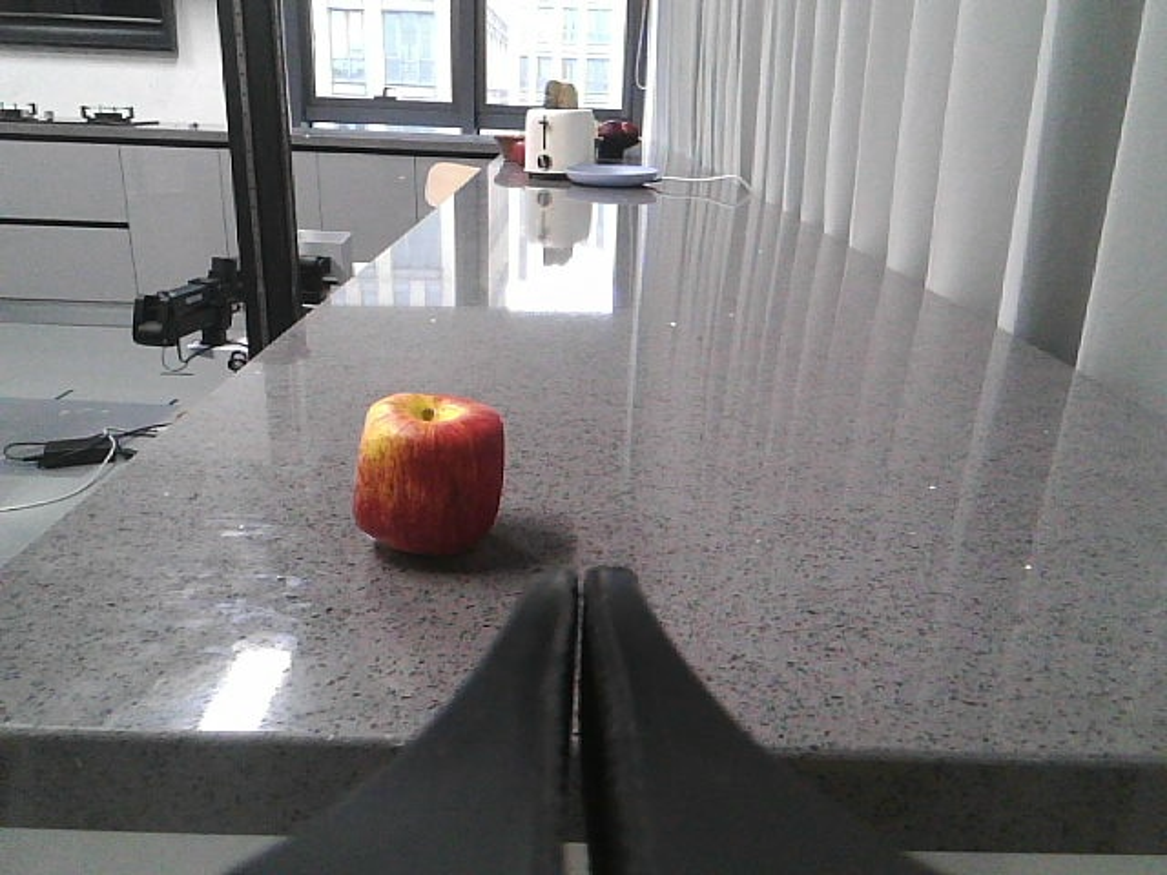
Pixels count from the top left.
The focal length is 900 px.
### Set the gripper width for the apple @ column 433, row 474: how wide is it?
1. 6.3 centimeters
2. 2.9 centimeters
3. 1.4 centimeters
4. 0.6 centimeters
1.

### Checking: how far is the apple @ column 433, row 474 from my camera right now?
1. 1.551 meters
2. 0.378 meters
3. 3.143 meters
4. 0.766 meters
2.

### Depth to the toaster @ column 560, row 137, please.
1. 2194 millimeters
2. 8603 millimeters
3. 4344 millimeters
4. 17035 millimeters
1.

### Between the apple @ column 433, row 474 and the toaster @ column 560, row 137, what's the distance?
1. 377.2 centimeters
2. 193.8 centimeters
2.

